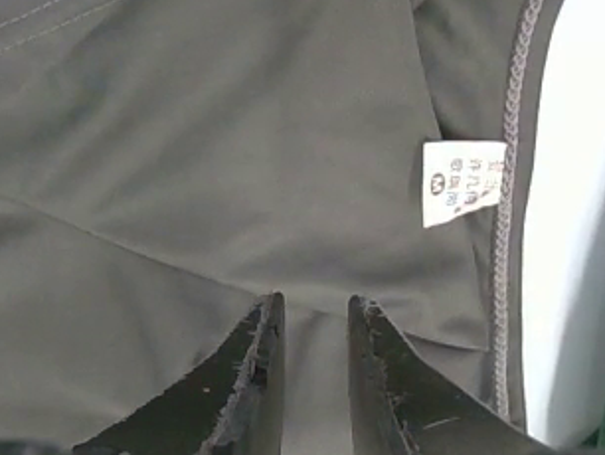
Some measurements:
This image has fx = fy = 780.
Input: What's the camera's distance to the point at <40, 121>? Reply in plain English.
Output: It's 22.9 cm away.
Input: What's the camera's distance to the point at <465, 224>? Reply in plain English.
Output: It's 24.4 cm away.
Input: What's the camera's distance to the point at <141, 444>? Reply in plain English.
Output: It's 7.9 cm away.
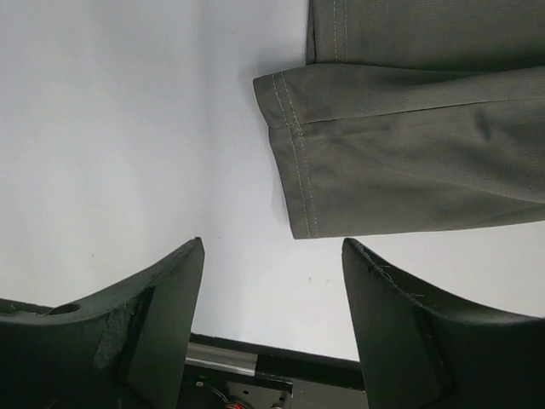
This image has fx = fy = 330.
Input: What's the camera's distance to the point at <324, 348>? Reply in plain English.
Output: It's 33.0 cm away.
Input: What's the camera's distance to the point at <486, 60>? Reply in plain English.
Output: It's 19.0 cm away.
Input: What's the camera's distance to the point at <285, 135>? Reply in plain English.
Output: It's 22.5 cm away.
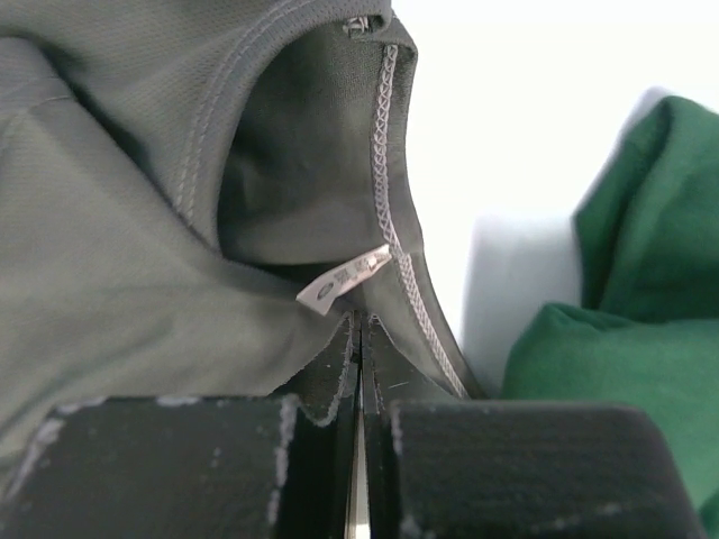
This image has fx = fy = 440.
Input: What's the camera's distance to the point at <285, 73>? Reply in plain English.
Output: It's 12.1 cm away.
Input: What's the camera's distance to the point at <162, 34>? Reply in plain English.
Output: It's 10.9 cm away.
Input: What's the camera's distance to the point at <205, 280>? Reply in plain English.
Output: It's 13.1 cm away.
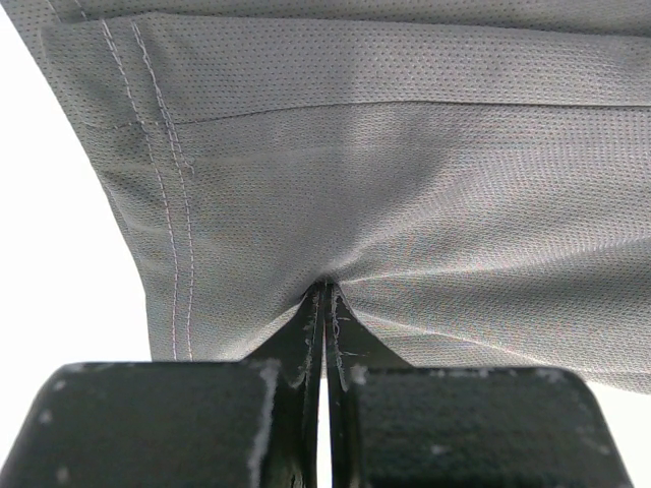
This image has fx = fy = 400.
Input: What's the camera's distance to the point at <529, 18>? Reply in plain English.
Output: It's 9.0 cm away.
Input: What's the camera's distance to the point at <64, 65>? Reply in plain English.
Output: It's 9.9 cm away.
Input: What's the camera's distance to the point at <254, 318>? Reply in plain English.
Output: It's 14.6 cm away.
